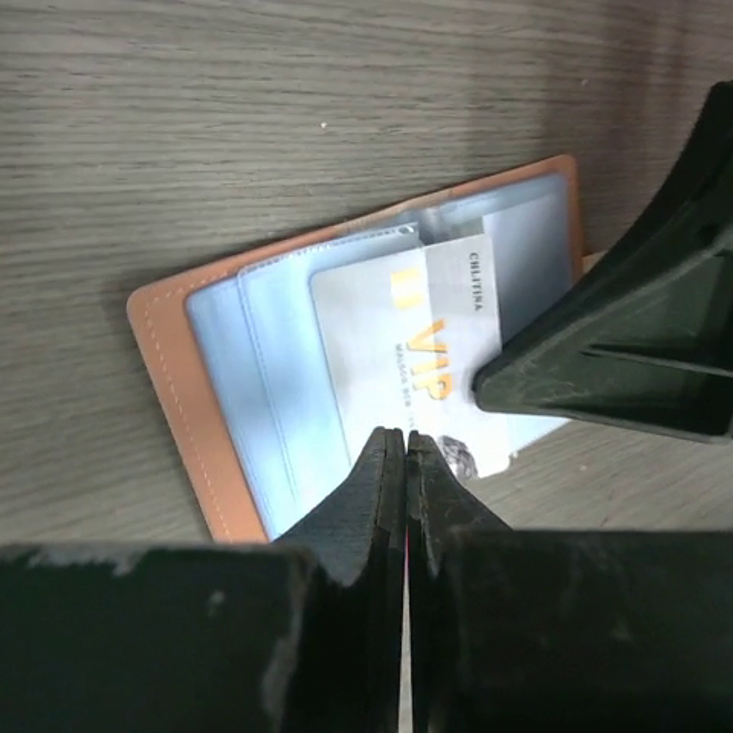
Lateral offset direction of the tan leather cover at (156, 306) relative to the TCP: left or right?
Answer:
From what I can see, left.
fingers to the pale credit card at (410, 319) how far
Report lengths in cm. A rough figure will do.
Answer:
5 centimetres in a straight line.
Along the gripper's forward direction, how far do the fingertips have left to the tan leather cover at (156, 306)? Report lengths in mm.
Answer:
24 millimetres forward.
